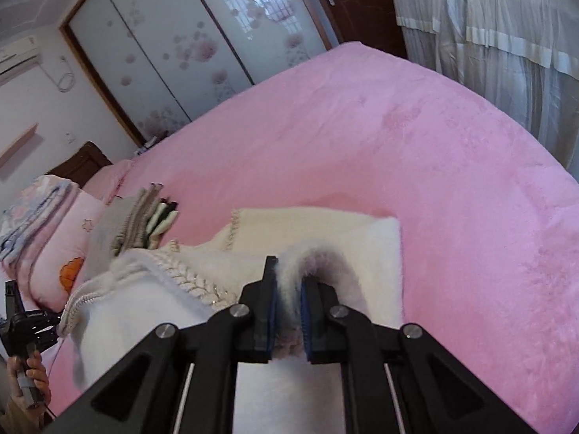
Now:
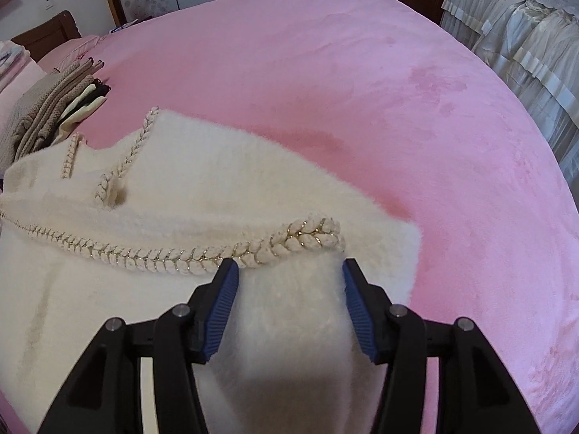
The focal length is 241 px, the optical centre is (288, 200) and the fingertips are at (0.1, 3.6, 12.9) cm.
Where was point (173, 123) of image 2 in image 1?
[251, 215]
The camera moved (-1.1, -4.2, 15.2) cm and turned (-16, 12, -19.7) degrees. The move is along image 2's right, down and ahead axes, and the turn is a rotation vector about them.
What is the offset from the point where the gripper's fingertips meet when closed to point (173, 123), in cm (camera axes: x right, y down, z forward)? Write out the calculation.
In image 1: (251, 215)
Lens distortion: too large to triangulate
Depth by eye ≈ 21.2 cm
Right of the camera ≈ -11.4 cm
Down from the camera ≈ -7.7 cm
Offset = (right, down, depth) − fingertips = (-11.4, -7.7, 21.2) − (0.1, 3.6, 12.9) = (-11.5, -11.3, 8.3) cm
If I closed now, would that point be between the fingertips? no
